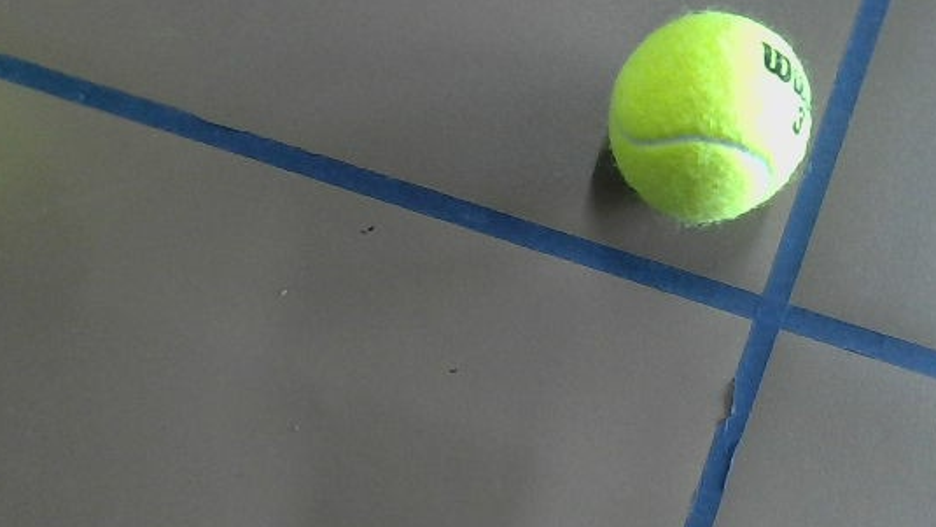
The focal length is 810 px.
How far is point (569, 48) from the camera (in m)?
0.32
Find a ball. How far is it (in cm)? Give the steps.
Location: (711, 97)
Opposite edges: (616, 163), (802, 69)
Span in pixels = sqrt((802 - 616)^2 + (163 - 69)^2) = 208 px
Real span: about 6.6 cm
Depth = focal length * real span / span in pixels = 810 * 6.6 / 208 = 25.7 cm
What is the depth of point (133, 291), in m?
0.33
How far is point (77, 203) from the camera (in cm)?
32.9
